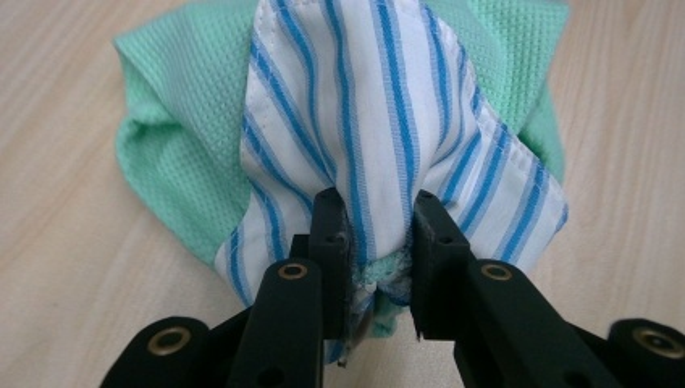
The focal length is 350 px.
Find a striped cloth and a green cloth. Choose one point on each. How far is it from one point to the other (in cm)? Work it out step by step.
Striped cloth: pixel (372, 122), depth ~ 8.6 cm
Green cloth: pixel (184, 54), depth ~ 10.8 cm
Offset in the image plane ~ 6.2 cm
Depth offset = 10.8 - 8.6 = 2.2 cm
Total distance = sqrt(offset in the image plane**2 + depth offset**2) = sqrt(6.2**2 + 2.2**2) = 6.6 cm
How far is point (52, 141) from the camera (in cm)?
13.5
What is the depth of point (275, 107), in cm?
10.0
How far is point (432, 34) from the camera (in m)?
0.092
